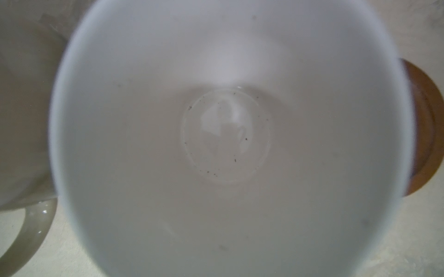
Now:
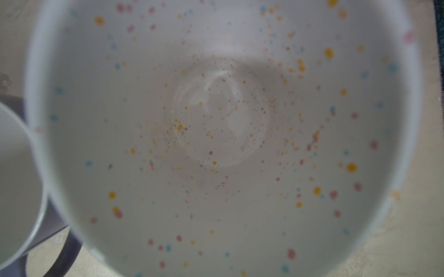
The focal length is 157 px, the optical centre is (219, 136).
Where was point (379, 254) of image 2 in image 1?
out of view
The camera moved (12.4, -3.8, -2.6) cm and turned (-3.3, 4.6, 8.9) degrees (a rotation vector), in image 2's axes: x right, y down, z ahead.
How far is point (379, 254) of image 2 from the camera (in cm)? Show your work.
In image 1: out of view, so can't triangulate
Depth ≈ 18.6 cm
